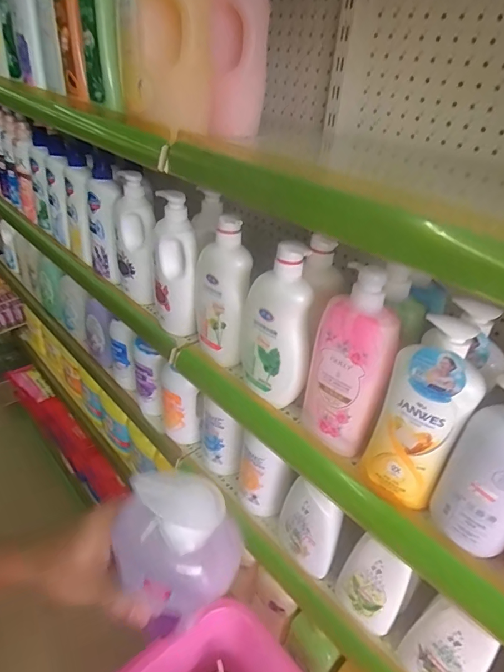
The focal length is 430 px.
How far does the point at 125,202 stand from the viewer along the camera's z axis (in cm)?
74.4

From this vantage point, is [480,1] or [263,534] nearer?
[480,1]

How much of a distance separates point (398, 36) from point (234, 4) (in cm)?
25.0

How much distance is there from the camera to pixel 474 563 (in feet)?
1.463

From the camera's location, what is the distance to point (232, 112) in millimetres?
636

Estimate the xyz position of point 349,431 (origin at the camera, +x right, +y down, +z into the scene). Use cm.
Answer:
(11.8, 11.6, 51.7)

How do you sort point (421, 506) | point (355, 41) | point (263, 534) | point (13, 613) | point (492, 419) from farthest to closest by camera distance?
point (13, 613) → point (263, 534) → point (355, 41) → point (421, 506) → point (492, 419)

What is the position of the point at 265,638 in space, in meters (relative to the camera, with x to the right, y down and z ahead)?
(0.024, 0.534, 0.753)

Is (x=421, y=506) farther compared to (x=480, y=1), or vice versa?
(x=480, y=1)

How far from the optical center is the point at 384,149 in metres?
0.687

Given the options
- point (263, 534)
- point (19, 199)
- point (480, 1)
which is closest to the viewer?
point (480, 1)

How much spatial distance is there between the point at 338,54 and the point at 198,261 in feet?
1.331

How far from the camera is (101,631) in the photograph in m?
0.941

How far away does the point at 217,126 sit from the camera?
648 mm

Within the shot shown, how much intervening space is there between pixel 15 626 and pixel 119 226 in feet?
2.891

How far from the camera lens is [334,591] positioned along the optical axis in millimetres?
663

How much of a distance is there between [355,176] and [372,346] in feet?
1.324

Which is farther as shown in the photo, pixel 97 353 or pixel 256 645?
pixel 97 353

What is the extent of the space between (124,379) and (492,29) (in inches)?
35.08

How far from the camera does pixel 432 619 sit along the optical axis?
0.529 m

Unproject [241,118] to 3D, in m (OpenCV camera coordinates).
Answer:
(-0.016, -0.336, 0.658)

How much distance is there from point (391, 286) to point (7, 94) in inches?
32.90

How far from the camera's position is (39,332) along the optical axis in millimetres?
1490
